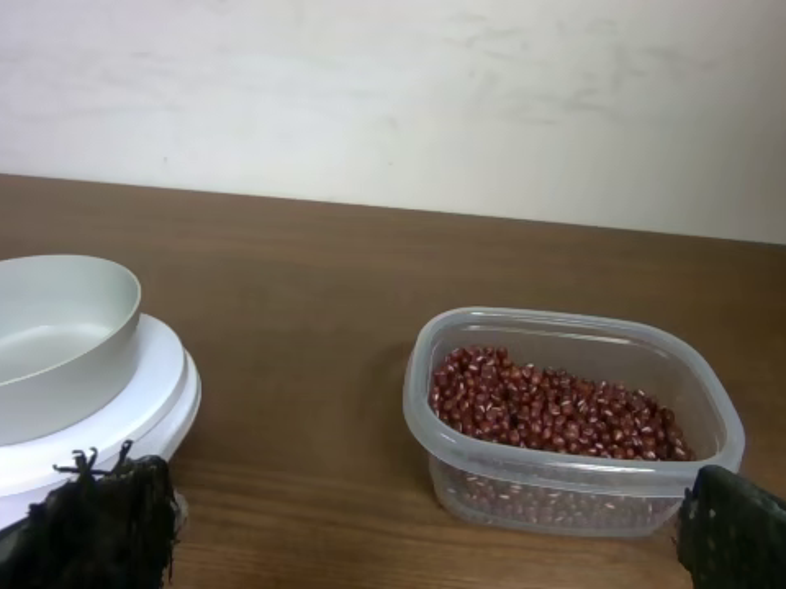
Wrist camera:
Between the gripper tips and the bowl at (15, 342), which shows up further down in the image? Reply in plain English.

In the image, the gripper tips appear further down.

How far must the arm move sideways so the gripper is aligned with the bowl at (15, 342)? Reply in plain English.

Something like 9.8 inches left.

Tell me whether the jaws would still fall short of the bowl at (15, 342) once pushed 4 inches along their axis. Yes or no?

Yes

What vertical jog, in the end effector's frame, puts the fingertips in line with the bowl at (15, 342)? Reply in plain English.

The gripper should go 3.3 inches down.

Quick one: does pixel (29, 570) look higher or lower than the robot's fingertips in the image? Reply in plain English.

In the image, pixel (29, 570) appears lower than the robot's fingertips.

